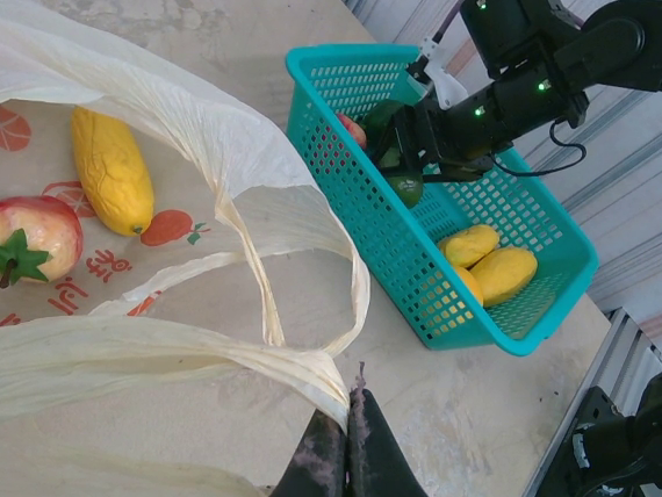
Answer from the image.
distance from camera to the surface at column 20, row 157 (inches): 14
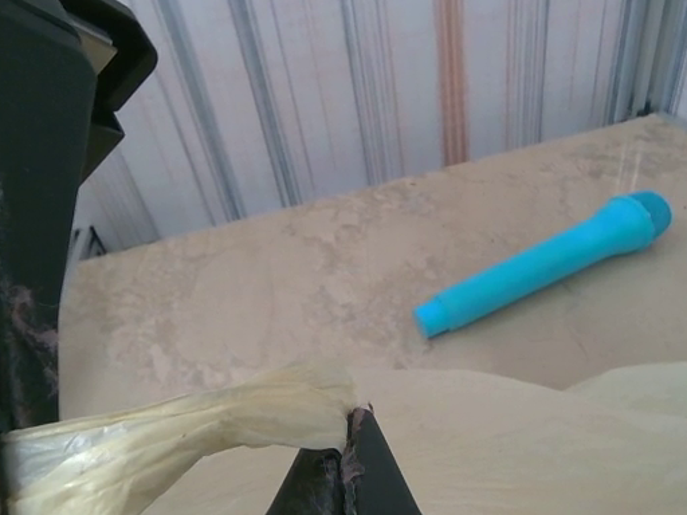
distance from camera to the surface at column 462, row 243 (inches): 20
